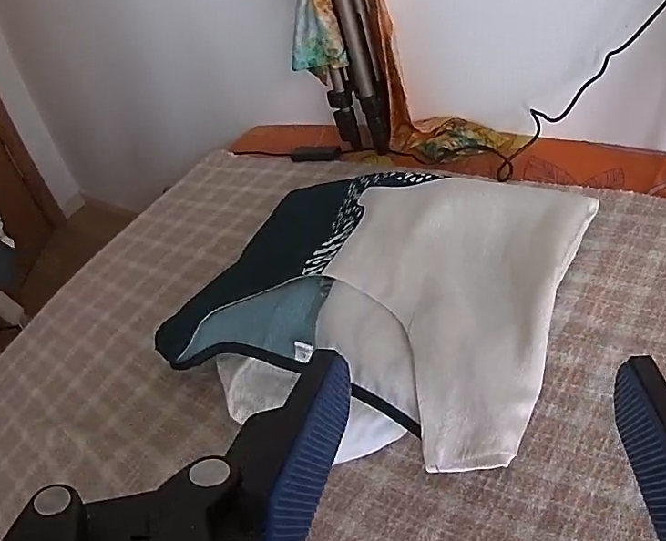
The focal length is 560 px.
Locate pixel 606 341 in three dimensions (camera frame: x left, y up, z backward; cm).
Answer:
(-18.0, -5.0, -34.3)

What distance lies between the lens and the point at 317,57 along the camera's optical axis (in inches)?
23.05

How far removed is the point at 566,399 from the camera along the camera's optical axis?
325 mm

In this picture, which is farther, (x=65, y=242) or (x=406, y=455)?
(x=65, y=242)

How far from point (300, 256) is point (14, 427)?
379 millimetres

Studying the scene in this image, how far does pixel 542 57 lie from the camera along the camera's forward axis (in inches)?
19.36

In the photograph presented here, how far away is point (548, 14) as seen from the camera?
0.454 meters

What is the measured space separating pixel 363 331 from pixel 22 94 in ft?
5.637

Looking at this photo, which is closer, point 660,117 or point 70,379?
point 660,117

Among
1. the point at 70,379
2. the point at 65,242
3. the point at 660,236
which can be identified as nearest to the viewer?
the point at 660,236

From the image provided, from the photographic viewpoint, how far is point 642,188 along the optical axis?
0.446 m

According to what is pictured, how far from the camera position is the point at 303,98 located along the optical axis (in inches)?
30.15

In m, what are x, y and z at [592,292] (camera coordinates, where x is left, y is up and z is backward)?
(-0.187, -0.018, -0.376)

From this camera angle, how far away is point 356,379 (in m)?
0.329

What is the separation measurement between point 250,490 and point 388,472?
27.7 cm

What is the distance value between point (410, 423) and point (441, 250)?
0.118m

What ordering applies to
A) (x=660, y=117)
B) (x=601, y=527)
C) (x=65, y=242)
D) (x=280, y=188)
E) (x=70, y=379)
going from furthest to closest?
(x=65, y=242) → (x=280, y=188) → (x=70, y=379) → (x=660, y=117) → (x=601, y=527)

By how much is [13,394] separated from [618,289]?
24.33 inches

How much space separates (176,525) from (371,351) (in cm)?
26.5

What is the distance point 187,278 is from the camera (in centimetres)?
58.8

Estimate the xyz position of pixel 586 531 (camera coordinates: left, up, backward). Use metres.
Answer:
(-0.128, -0.146, -0.259)

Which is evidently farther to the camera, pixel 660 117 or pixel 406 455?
pixel 660 117

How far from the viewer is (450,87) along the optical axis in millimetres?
592
